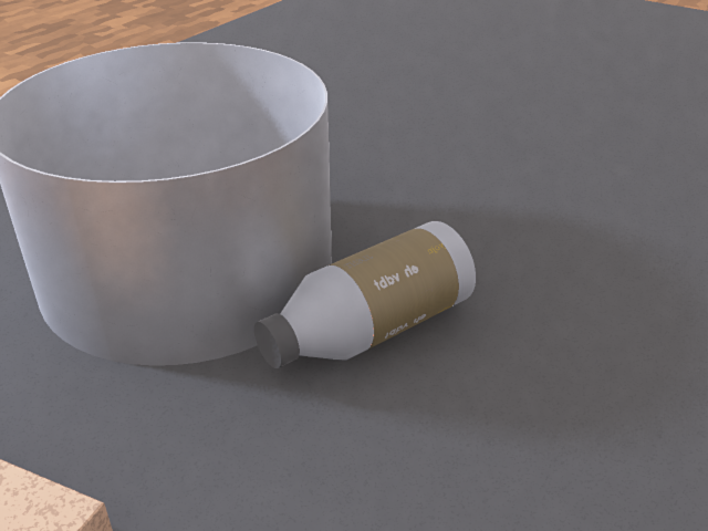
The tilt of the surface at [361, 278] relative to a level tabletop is 20°.
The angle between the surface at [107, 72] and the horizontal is 90°.
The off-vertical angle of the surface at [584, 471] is 90°.
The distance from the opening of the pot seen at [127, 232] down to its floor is 0.127 m.
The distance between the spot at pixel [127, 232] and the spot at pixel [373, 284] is 0.144 m.
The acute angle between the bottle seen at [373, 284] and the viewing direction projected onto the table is 54°.
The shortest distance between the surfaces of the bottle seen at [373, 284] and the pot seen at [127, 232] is 0.008 m.
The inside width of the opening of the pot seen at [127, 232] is 0.209 m.
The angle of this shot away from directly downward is 55°.
